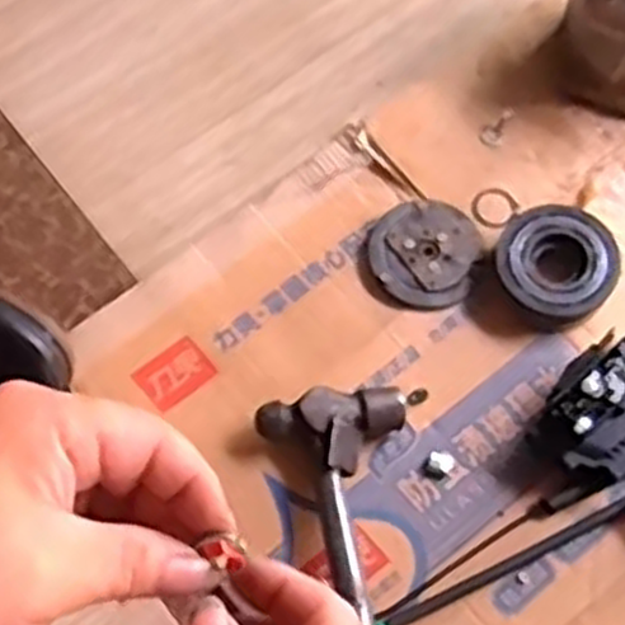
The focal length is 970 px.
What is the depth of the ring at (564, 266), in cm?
85.2
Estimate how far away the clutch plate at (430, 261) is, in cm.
87.3
